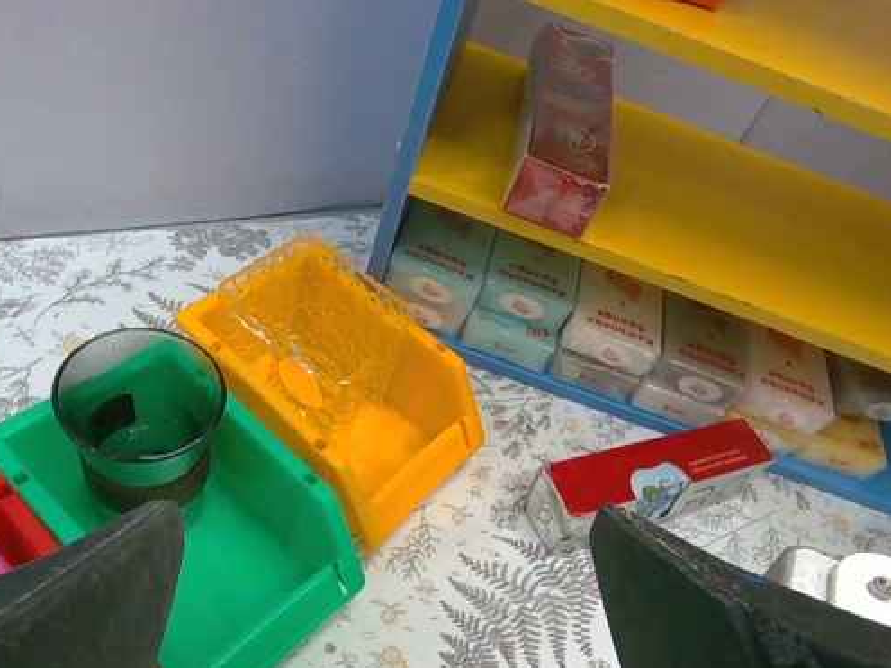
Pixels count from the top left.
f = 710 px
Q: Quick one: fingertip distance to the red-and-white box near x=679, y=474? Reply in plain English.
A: It's 0.394 meters.
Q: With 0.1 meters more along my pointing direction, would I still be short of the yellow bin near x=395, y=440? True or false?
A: true
